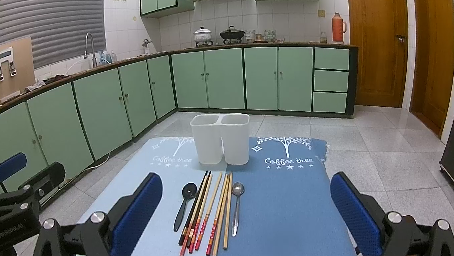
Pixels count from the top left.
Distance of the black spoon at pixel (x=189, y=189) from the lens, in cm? About 43.4 cm.
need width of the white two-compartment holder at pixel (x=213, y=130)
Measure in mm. It's about 142 mm across.
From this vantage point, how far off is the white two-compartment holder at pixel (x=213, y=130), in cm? Around 50.9 cm.
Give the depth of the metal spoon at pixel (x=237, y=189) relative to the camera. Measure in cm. Somewhere near 44.0 cm.
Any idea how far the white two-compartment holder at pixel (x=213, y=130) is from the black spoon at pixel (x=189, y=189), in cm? My estimate is 15.8 cm.
